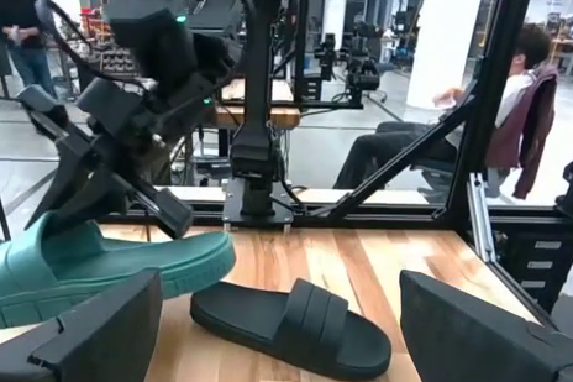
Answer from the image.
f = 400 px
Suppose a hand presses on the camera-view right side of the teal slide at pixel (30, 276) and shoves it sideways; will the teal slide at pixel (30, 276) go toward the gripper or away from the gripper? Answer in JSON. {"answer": "away from the gripper"}
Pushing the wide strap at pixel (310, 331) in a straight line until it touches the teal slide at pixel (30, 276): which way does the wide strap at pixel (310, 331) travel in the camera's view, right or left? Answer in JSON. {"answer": "left"}
